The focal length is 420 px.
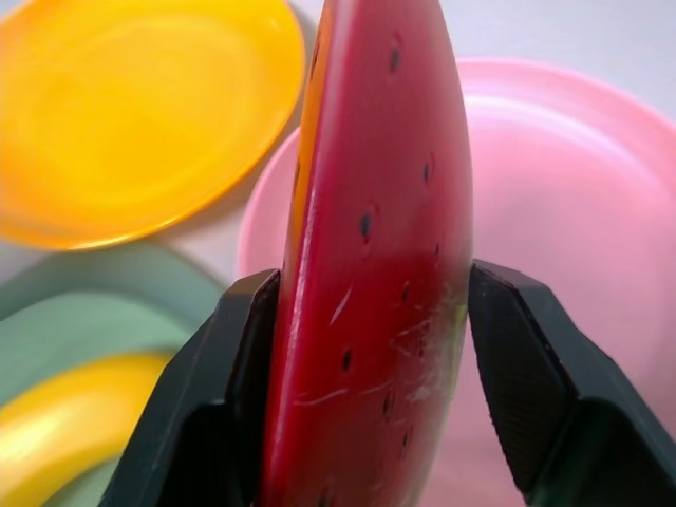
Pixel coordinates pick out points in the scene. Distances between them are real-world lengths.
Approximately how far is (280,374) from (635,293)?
175 mm

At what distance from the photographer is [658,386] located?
15.5 cm

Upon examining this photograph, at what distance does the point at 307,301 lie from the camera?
60 millimetres

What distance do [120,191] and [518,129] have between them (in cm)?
21.0

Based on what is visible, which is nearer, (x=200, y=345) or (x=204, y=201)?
(x=200, y=345)

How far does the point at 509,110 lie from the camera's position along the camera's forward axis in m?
0.21

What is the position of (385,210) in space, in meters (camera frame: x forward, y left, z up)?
(0.069, -0.009, 0.007)

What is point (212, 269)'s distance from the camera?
0.20 meters

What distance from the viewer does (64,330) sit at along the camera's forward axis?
0.627ft

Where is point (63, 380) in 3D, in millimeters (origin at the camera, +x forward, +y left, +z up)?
(161, 105, -50)

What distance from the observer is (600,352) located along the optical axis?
0.07 m

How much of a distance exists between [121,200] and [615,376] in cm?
22.3

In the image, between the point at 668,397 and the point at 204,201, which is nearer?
the point at 668,397

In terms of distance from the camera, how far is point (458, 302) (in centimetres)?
9.8

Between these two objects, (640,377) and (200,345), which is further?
(640,377)

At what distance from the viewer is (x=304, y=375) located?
2.41 inches

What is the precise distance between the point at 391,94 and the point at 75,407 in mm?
159

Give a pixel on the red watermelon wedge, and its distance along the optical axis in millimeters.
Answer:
(375,255), 69 millimeters
